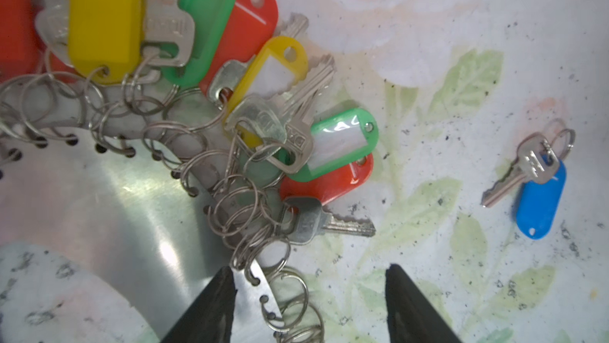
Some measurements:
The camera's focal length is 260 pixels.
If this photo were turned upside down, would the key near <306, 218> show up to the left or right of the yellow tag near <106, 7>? Left
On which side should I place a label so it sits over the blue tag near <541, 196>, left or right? Right
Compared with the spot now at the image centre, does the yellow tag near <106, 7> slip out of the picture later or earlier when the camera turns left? Later
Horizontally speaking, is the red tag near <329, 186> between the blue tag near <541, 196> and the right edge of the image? No
